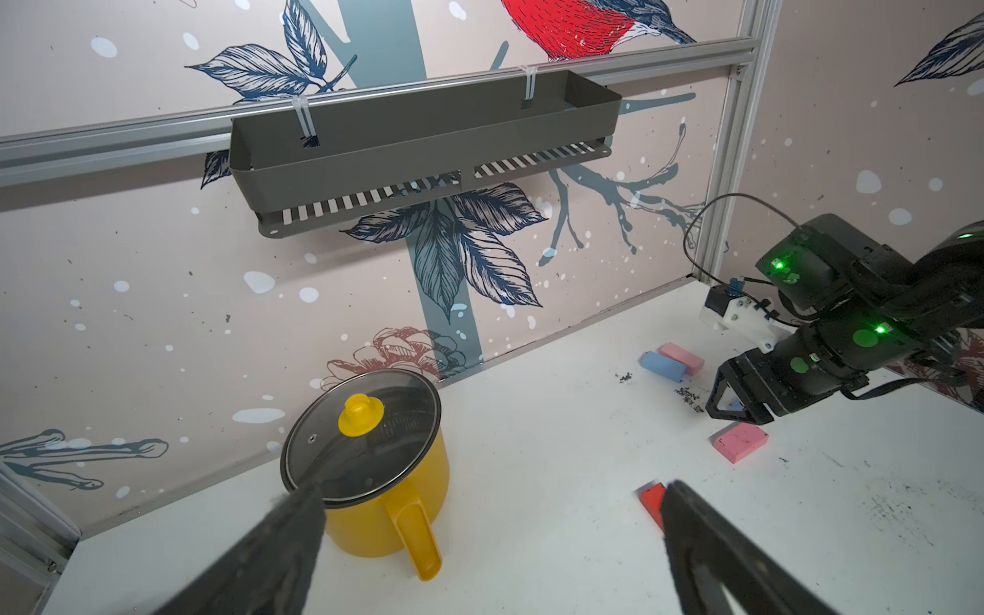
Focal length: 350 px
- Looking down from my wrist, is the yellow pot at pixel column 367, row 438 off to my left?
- yes
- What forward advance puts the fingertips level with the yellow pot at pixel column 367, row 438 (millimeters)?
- 199 millimeters.
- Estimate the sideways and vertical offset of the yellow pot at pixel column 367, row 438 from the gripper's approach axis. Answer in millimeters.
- 128 millimeters to the left / 196 millimeters down.
